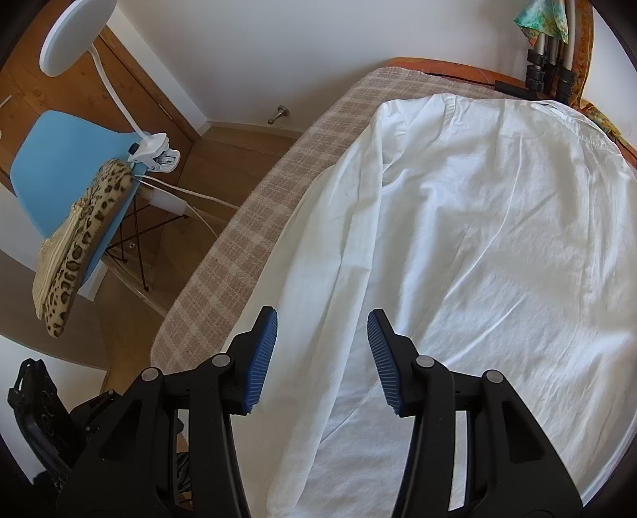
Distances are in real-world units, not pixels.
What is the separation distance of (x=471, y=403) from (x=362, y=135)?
23.7 centimetres

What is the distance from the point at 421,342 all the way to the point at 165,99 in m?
1.50

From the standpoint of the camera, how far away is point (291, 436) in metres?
0.14

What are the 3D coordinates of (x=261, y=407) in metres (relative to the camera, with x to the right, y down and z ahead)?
(-0.046, 0.126, 0.162)

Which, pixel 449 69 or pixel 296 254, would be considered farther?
pixel 449 69

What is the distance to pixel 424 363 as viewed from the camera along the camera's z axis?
7.7 cm

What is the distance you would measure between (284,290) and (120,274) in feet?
1.81

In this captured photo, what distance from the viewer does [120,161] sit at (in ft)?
1.13

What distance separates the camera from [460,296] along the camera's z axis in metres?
0.14

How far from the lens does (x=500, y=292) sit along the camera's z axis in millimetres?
131

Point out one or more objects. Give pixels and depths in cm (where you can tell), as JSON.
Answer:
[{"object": "blue chair", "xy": [55, 159]}, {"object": "blanket", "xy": [247, 223], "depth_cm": 26.1}, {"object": "leopard cushion", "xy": [87, 239]}, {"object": "clipped white lamp", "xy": [155, 154], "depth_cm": 33.5}, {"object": "shirt", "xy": [478, 247], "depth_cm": 14.9}]

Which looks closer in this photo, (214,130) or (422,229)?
(422,229)

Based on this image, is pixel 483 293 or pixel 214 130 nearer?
pixel 483 293

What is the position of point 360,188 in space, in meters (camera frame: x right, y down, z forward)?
(0.035, -0.052, 0.199)

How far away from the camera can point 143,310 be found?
2.855 feet

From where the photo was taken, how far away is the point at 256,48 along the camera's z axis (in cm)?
50.7

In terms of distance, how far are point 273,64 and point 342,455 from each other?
820mm

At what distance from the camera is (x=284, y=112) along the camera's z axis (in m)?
0.75
